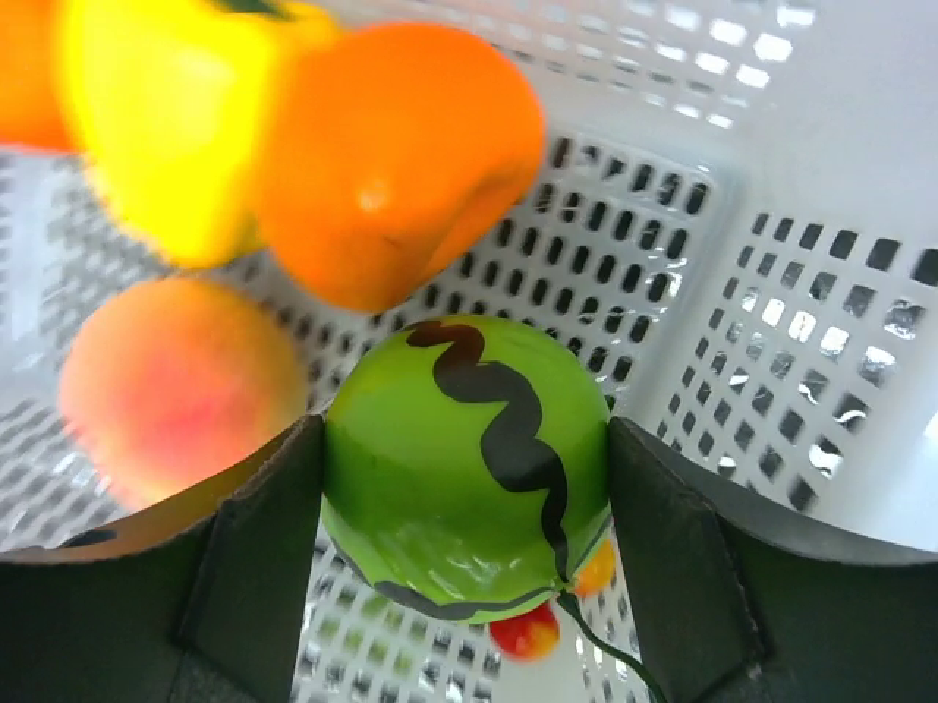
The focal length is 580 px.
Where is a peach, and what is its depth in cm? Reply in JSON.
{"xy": [183, 380], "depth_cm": 17.9}
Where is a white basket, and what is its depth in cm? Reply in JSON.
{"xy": [721, 237], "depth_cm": 19.0}
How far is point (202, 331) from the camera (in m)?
0.18
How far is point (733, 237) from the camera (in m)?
0.18
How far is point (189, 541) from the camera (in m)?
0.07
